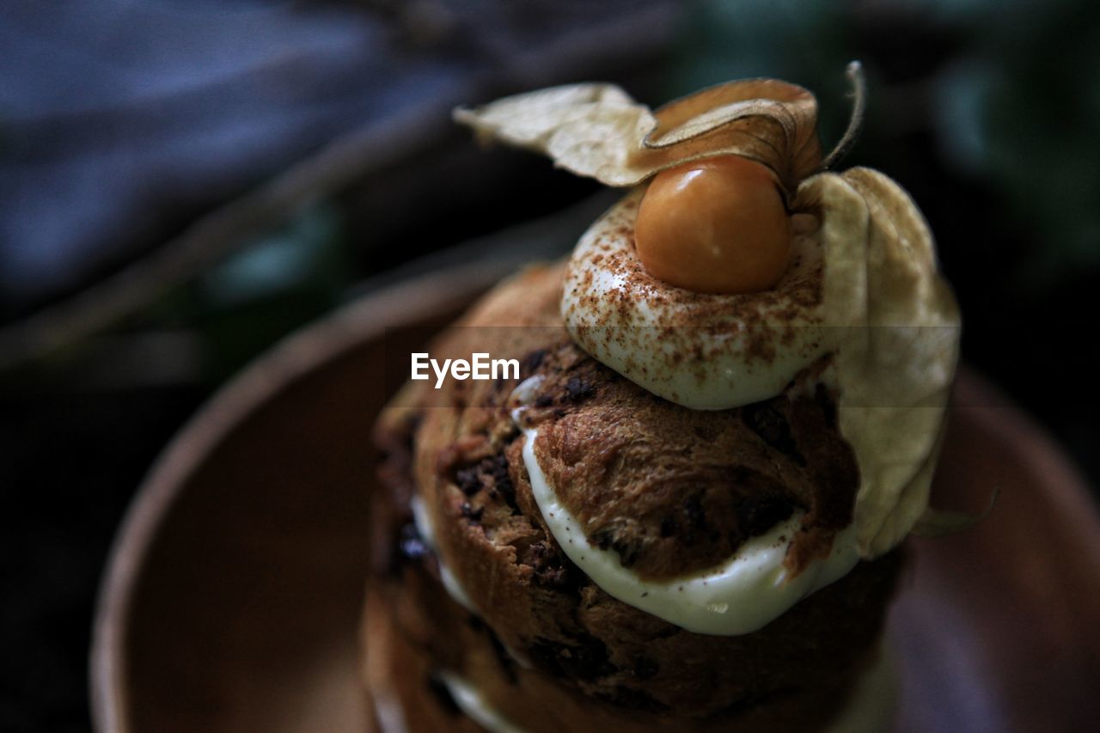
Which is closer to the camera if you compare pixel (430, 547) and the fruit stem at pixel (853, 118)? the fruit stem at pixel (853, 118)
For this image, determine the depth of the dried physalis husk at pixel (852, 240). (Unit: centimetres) about 18.5 cm
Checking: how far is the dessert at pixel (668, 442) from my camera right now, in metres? about 0.196 m
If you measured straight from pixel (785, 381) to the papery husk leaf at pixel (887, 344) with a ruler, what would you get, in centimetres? about 1.2 cm
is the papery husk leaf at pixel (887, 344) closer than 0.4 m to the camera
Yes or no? yes
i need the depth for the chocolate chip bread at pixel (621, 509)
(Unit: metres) about 0.195 m
